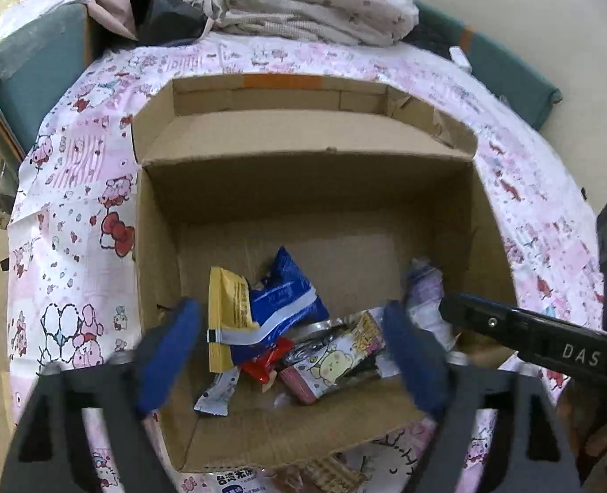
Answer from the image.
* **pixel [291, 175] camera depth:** 18.8 centimetres
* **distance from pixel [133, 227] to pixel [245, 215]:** 13.6 centimetres
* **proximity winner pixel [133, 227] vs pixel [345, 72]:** pixel [133, 227]
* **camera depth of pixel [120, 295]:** 21.9 centimetres
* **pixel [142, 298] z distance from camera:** 11.9 centimetres
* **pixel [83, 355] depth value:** 17.7 centimetres
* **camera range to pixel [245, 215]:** 23.6 centimetres
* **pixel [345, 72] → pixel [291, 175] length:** 49.7 centimetres
